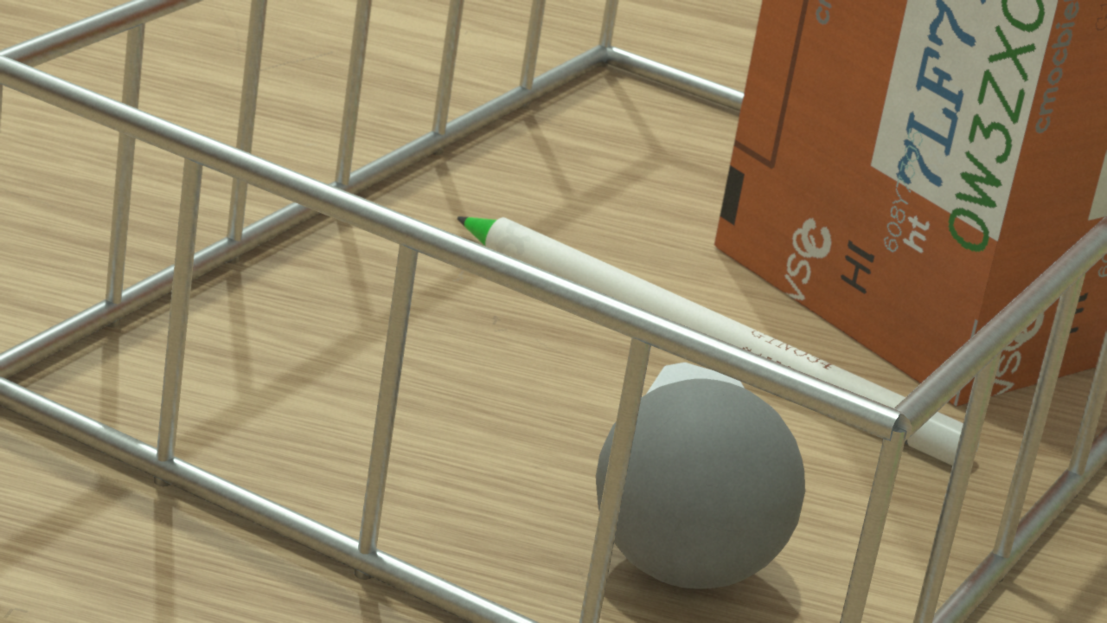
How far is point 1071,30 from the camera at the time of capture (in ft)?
1.978

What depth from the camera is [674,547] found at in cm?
53.3

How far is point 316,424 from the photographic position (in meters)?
0.591

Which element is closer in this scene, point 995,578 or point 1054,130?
point 995,578

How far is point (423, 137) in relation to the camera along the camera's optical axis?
72.1 cm

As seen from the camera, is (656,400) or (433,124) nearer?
(656,400)

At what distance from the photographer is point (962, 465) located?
1.689 ft

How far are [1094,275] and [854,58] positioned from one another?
79 millimetres

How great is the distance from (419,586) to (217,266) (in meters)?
0.142

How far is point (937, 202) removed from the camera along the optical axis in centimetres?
63.5

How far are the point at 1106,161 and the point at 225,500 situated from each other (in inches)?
8.95

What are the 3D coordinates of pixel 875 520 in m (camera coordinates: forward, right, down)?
(0.473, 0.057, 0.037)

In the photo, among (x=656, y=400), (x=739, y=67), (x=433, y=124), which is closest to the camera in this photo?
(x=656, y=400)

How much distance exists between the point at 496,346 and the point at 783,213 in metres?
0.090

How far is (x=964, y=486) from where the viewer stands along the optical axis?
517 mm

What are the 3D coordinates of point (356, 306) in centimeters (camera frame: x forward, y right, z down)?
(64.3, -4.7, -0.1)

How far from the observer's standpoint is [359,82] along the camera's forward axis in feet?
2.216

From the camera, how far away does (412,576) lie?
53.2cm

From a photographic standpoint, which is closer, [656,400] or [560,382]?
[656,400]

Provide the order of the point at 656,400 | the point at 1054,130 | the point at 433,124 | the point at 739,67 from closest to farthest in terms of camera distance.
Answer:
1. the point at 656,400
2. the point at 1054,130
3. the point at 433,124
4. the point at 739,67

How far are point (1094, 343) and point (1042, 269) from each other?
1.50 inches

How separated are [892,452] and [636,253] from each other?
0.232m

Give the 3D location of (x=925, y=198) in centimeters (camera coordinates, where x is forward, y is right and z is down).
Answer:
(63.8, 8.8, -2.7)
